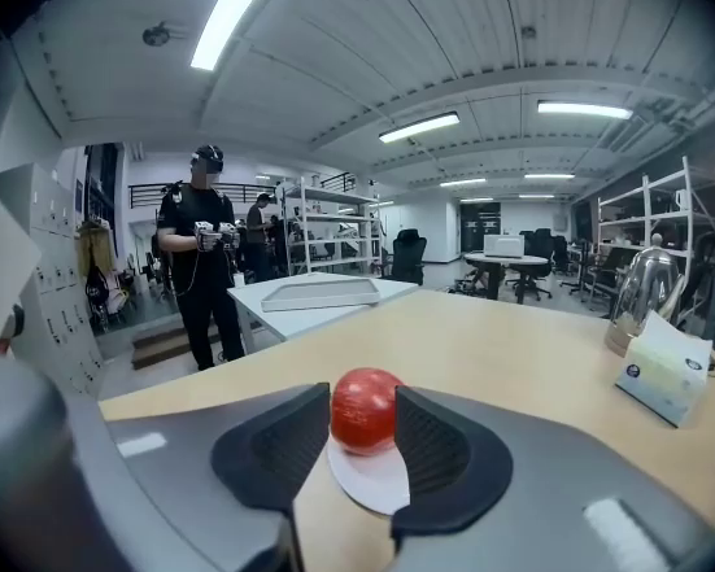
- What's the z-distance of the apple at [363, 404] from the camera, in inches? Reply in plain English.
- Relative to the camera, the apple at [363, 404] sits at a depth of 5.4 inches.
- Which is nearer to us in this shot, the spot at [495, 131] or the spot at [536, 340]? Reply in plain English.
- In the depth comparison of the spot at [495, 131] and the spot at [536, 340], the closer one is the spot at [536, 340].
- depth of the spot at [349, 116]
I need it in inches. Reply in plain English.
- From where the picture was taken, the spot at [349, 116] is about 95.3 inches away.
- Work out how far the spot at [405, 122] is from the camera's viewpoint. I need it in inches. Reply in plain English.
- The spot at [405, 122] appears at a camera distance of 100.8 inches.
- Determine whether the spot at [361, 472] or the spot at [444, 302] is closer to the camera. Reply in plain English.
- Comparing the spot at [361, 472] and the spot at [444, 302], the smaller distance from the camera belongs to the spot at [361, 472].
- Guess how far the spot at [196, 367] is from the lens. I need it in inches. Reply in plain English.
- Relative to the camera, the spot at [196, 367] sits at a depth of 58.9 inches.
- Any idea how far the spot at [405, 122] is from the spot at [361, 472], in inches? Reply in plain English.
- The actual distance between the spot at [405, 122] and the spot at [361, 472] is close to 147.8 inches.
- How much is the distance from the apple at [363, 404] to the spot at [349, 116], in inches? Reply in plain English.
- The estimated distance from the spot at [349, 116] to the apple at [363, 404] is 137.4 inches.
